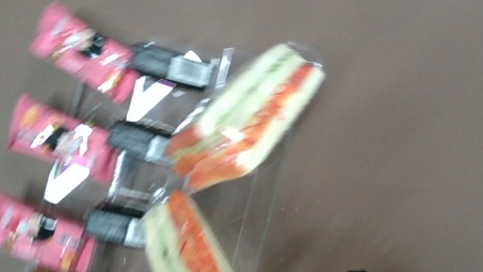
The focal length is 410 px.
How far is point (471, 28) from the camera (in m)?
0.534
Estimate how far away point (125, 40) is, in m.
0.500
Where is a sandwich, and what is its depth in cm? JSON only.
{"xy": [246, 118], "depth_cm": 27.6}
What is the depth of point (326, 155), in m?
0.523
